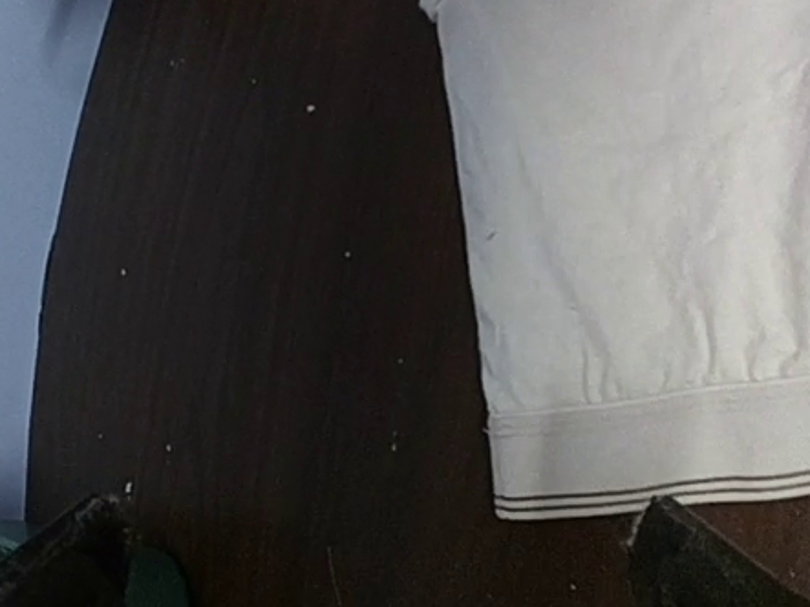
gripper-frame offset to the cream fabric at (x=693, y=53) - 10.3 cm to the right / 6.4 cm up / 12.3 cm forward
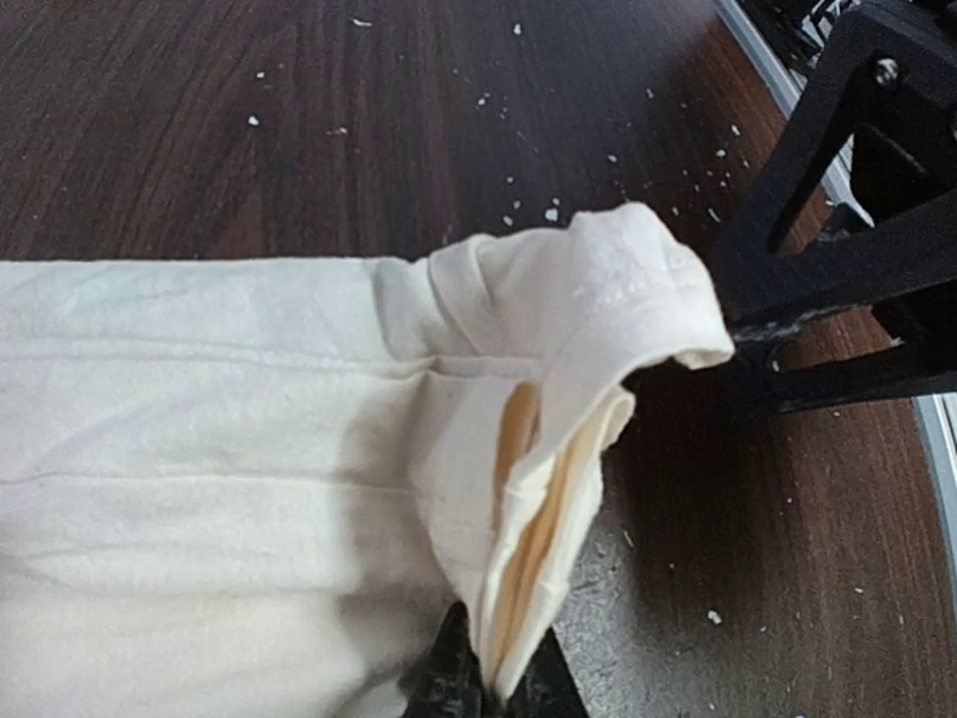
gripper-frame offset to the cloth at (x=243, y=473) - 4.8 cm to the left / 2.8 cm up / 1.1 cm forward
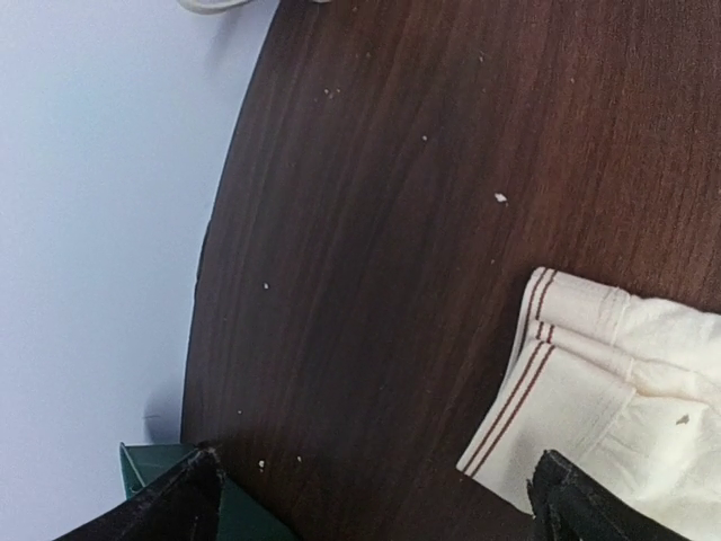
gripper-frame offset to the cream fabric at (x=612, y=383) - 6.7 cm to the right / 2.3 cm up / 0.8 cm forward
